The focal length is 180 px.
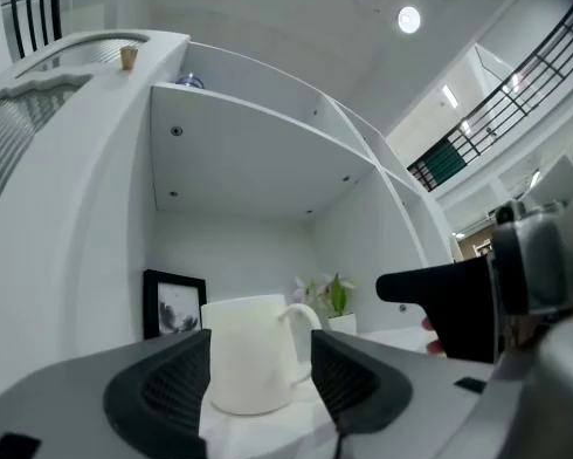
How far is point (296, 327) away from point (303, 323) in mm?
18

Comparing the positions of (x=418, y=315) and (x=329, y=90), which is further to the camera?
(x=329, y=90)

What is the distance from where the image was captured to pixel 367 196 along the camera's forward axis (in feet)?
1.174

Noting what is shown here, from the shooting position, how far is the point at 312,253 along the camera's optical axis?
0.466 metres

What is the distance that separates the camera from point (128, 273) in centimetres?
12.3

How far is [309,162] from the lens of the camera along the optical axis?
30.2 centimetres

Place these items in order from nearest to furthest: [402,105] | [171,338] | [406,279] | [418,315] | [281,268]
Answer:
[171,338]
[406,279]
[418,315]
[281,268]
[402,105]

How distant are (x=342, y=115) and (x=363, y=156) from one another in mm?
189

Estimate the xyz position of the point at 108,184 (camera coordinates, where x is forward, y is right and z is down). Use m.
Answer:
(0.080, -0.114, -0.033)

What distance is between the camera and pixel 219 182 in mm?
289

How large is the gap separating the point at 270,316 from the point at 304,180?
0.273 metres

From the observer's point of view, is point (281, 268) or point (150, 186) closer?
point (150, 186)

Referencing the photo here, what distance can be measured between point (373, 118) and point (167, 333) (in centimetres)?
540.6

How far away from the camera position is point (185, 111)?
0.559ft

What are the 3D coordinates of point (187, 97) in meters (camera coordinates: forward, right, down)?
(0.157, -0.105, -0.152)

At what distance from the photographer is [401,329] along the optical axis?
0.863 feet

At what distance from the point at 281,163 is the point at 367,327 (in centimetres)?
35.5

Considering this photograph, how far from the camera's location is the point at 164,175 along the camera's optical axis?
237mm

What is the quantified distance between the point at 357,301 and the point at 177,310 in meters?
0.343

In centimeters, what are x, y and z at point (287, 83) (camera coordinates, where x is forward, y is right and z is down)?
(42.1, 1.3, -40.1)

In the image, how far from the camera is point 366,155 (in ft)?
1.180

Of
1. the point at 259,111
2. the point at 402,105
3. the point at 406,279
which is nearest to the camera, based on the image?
the point at 406,279

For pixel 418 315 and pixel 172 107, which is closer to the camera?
pixel 172 107
